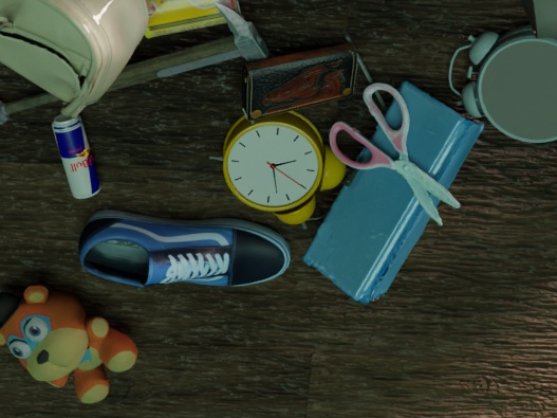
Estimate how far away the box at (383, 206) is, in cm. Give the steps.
Endpoints: (428, 94), (354, 300)
Physical span ≈ 24.4 cm
Span in the image = √((428 − 354)² + (300 − 94)²) = 219 px
Focal length ≈ 970 px
Depth = focal length × physical span / span in the image = 970 × 24.4 / 219 = 108.1 cm
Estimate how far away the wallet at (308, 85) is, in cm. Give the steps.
Endpoints: (245, 92), (357, 70)
Physical span ≈ 12.1 cm
Span in the image = √((357 − 245)² + (92 − 70)²) = 114 px
Depth = focal length × physical span / span in the image = 970 × 12.1 / 114 = 103.0 cm
